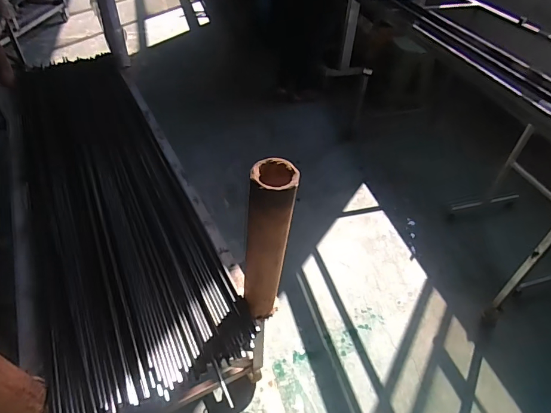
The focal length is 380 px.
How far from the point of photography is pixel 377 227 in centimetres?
212.9

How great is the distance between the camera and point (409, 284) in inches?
72.28

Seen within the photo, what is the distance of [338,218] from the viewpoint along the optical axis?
2.163 meters

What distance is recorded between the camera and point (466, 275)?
1.786m

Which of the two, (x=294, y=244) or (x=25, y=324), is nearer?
(x=25, y=324)

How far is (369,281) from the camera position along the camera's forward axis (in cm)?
185.9

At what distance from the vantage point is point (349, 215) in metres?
2.191

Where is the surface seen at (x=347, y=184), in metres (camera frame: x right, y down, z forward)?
(0.462, -0.144, 2.408)

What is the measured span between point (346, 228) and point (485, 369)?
912mm

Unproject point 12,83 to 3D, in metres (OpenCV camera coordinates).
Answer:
(-1.411, -0.658, 2.012)

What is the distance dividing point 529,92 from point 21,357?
1.975 metres

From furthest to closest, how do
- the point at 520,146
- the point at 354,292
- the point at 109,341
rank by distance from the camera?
the point at 520,146 > the point at 354,292 > the point at 109,341

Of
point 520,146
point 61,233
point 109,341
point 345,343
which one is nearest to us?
point 109,341

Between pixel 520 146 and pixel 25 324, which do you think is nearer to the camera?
pixel 25 324

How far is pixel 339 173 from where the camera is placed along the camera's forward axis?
8.105 feet

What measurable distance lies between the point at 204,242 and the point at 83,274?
365mm

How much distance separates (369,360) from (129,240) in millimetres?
1061

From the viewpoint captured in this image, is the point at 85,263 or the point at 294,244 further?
the point at 294,244

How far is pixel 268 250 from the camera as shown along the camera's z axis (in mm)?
849

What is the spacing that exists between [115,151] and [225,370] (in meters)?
0.943

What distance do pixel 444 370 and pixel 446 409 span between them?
14.6 cm

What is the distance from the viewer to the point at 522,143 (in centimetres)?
201.3

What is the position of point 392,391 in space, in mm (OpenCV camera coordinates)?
(454, 717, 1451)
